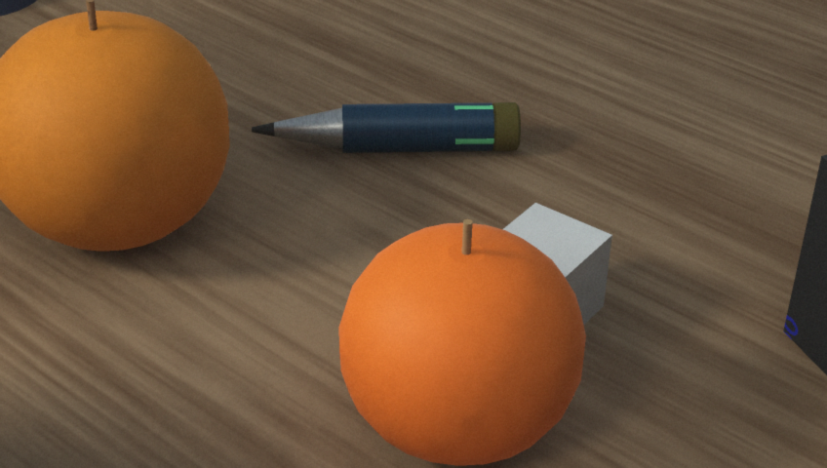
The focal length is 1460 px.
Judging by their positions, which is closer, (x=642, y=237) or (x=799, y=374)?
(x=799, y=374)

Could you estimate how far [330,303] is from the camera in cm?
47.8

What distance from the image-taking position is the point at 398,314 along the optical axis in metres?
0.39

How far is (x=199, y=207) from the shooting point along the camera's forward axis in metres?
0.49

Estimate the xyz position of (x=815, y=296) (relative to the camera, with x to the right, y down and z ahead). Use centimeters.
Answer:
(12.4, 1.9, 44.9)

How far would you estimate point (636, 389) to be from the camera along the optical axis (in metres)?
0.45

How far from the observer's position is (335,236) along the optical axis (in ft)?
1.67

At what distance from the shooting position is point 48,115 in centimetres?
45.1

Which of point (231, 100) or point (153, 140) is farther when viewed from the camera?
point (231, 100)

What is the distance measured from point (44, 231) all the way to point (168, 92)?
2.48 inches

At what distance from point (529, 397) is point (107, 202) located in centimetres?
15.6

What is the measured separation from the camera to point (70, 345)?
459 mm

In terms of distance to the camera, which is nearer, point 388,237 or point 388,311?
point 388,311

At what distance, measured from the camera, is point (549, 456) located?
0.42 m

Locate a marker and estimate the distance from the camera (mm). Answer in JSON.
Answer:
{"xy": [407, 128], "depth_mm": 541}

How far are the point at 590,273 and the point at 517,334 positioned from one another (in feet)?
0.28

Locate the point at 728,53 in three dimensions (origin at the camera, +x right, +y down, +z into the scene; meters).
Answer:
(0.134, -0.077, 0.622)

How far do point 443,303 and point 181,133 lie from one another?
12.4 centimetres
